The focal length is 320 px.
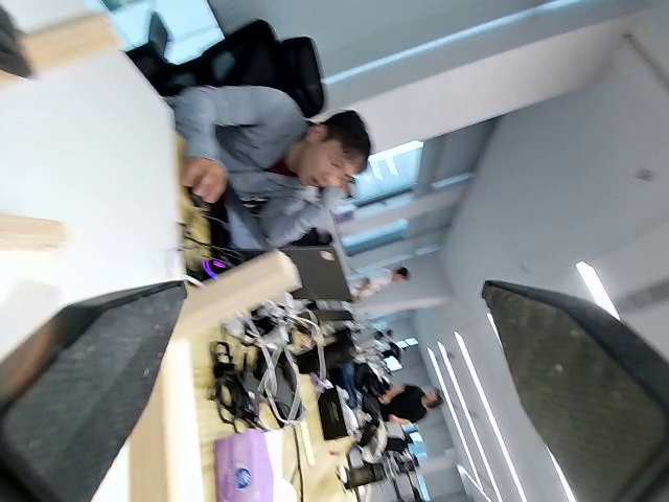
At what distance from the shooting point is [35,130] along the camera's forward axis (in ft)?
1.074

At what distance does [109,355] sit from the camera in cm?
6.1

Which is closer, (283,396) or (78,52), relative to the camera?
(78,52)

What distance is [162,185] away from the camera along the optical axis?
548 mm

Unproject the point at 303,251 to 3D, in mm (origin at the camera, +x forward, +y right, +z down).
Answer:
(676, -66, -37)

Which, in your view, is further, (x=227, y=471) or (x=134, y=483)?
(x=227, y=471)

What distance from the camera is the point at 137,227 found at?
45.2 centimetres

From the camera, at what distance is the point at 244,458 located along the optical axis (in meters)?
0.475

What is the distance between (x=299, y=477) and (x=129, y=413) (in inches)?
34.47

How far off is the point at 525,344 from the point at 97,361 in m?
0.088

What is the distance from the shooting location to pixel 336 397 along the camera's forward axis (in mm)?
1235

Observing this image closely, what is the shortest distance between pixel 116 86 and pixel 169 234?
244mm

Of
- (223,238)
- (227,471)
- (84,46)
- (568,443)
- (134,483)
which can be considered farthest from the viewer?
(223,238)

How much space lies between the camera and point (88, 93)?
16.84 inches

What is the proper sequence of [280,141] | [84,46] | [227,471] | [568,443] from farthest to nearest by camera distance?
[280,141]
[227,471]
[84,46]
[568,443]

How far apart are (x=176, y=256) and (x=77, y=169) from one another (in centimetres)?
18.3

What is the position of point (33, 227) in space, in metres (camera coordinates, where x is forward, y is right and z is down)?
(0.259, -0.247, -0.034)

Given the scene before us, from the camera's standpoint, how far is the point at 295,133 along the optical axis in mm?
1000

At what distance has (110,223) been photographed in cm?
40.1

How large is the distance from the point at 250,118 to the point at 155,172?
18.92 inches

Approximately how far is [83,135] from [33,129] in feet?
0.244

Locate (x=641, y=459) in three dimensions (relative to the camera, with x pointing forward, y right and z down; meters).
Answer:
(0.047, 0.047, 0.029)

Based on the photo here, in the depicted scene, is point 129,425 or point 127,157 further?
point 127,157
